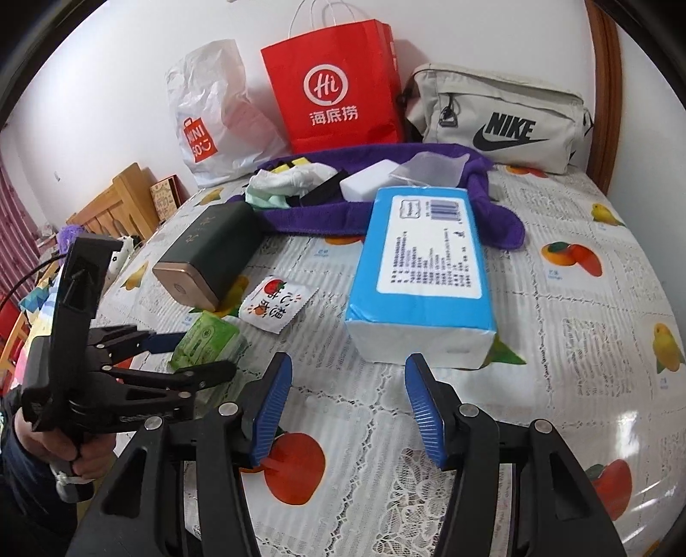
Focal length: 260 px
Point (447, 313) from the blue tissue pack located at (422, 274), distance?
Answer: 3.1 cm
Between the blue tissue pack located at (422, 274) and the red paper bag located at (335, 86), which is nearer the lens?
Answer: the blue tissue pack
From this vantage point, how far off is point (328, 404)?
Answer: 17.4 cm
